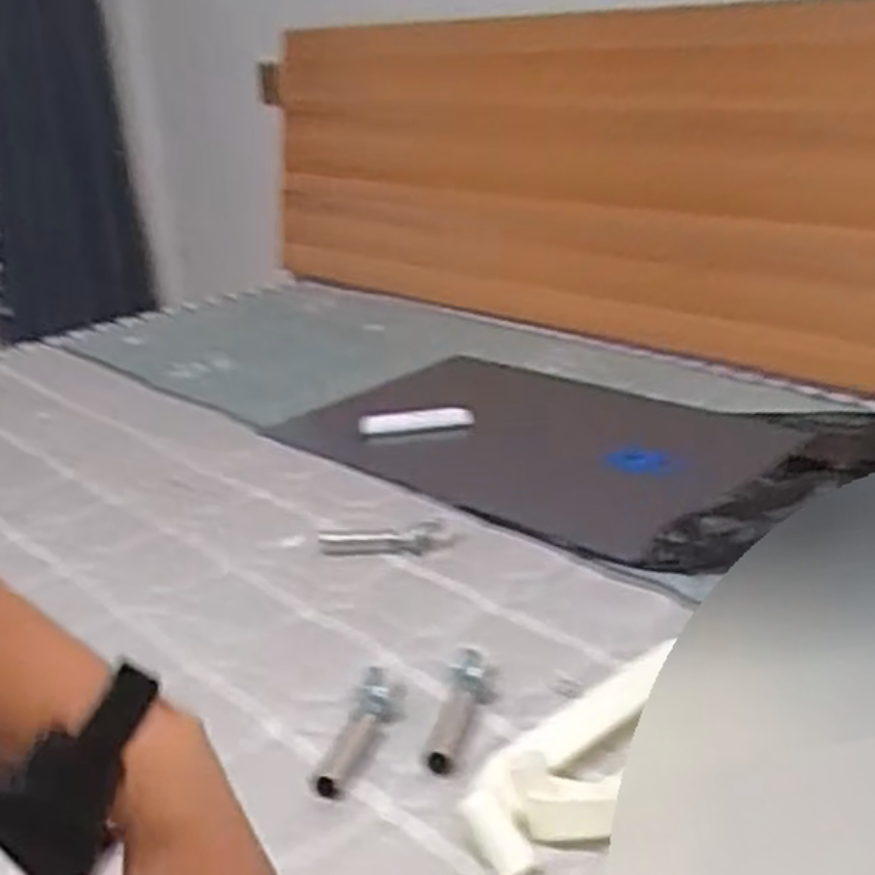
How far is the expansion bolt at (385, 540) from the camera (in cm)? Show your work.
Edge pixels: (318, 547), (455, 535)
Actual size ≈ 13.3 cm
Size in the image = √((455 - 318)² + (547 - 535)²) = 138 px
Focal length ≈ 1030 px
Depth = focal length · actual size / size in the image = 1030 · 13.3 / 138 = 99.3 cm
